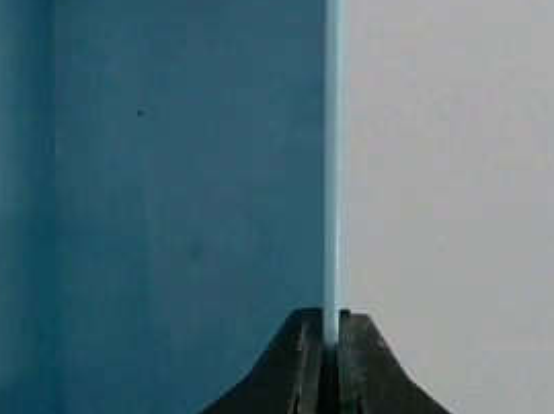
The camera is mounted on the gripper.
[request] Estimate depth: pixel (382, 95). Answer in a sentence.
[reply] I'd say 22.5 inches.
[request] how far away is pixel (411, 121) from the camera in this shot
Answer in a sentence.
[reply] It's 22.3 inches away.
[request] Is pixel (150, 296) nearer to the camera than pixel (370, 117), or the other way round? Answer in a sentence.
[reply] The nearer one is pixel (150, 296).
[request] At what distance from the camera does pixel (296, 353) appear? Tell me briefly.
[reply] Maybe 4.5 inches.
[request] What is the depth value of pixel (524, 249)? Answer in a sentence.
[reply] Its depth is about 21.3 inches.
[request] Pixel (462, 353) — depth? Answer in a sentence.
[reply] It's 21.4 inches away.
